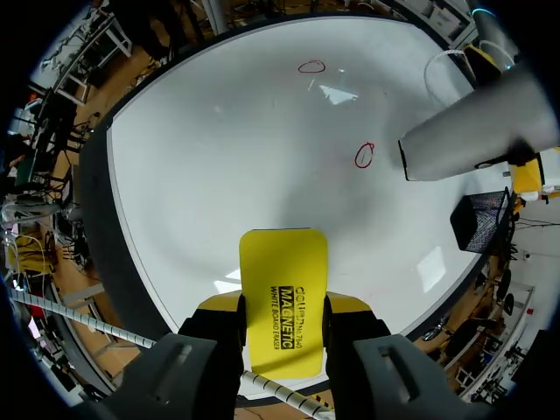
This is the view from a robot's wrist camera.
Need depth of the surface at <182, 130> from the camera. 20.5 cm
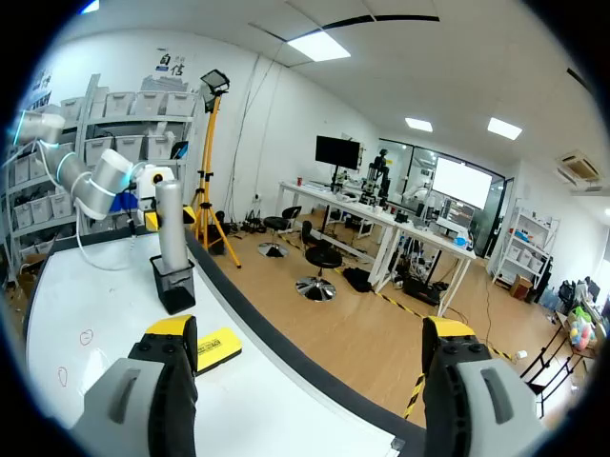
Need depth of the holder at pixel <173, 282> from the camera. 30.2 cm
